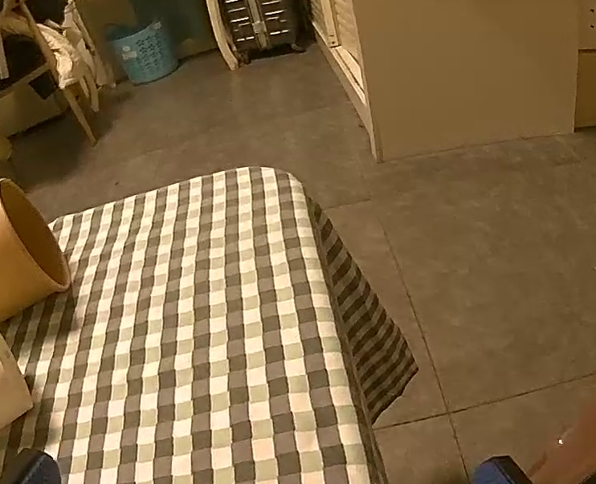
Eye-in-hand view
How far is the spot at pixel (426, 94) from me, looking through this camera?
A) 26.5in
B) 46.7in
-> B
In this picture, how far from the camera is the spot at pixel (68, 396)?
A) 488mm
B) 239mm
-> B
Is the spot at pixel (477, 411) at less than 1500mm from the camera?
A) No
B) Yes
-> B
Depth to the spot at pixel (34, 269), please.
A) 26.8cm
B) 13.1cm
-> A
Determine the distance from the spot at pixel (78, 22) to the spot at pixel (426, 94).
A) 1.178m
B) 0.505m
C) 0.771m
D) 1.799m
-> D
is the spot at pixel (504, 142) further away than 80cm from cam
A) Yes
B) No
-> A
